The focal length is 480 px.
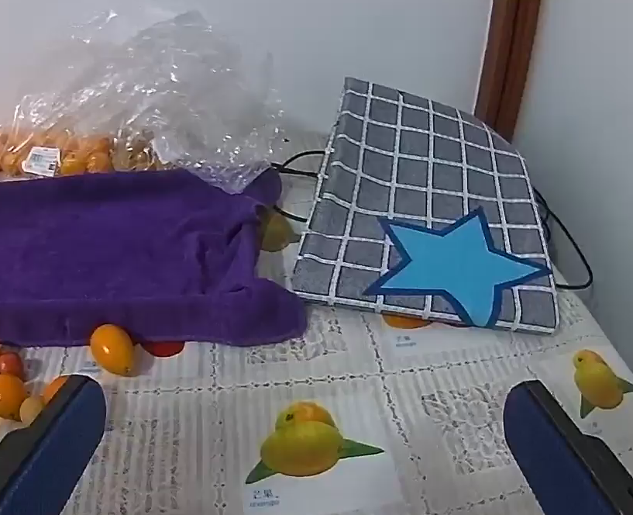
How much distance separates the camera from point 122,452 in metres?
0.277

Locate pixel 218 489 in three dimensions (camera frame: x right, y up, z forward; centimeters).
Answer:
(-6.0, -14.3, 26.4)

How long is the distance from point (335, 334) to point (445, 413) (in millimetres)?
107

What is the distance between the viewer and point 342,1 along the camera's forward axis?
57.8cm

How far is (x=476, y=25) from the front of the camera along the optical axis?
24.39 inches

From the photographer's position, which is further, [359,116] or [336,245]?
[359,116]

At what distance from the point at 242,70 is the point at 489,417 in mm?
378

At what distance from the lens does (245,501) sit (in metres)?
0.259

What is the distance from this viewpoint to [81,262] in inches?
16.36

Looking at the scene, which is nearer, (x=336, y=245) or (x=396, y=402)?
(x=396, y=402)

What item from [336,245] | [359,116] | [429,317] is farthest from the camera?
[359,116]

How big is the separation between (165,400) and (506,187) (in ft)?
1.342

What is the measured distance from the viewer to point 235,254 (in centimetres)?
41.1

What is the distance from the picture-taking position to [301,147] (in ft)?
2.099

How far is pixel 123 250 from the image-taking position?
1.418ft

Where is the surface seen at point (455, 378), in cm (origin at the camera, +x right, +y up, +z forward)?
(10.6, -9.3, 34.5)

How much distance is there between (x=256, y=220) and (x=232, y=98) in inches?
5.87

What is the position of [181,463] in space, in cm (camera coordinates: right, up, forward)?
(-8.5, -13.2, 27.6)

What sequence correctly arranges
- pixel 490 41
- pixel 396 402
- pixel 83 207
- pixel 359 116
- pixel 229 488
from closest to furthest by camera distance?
pixel 229 488
pixel 396 402
pixel 83 207
pixel 359 116
pixel 490 41

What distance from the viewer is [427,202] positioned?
19.07 inches

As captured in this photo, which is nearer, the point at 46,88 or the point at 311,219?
the point at 311,219

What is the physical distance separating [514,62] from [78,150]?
615mm

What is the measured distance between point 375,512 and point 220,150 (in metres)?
0.389
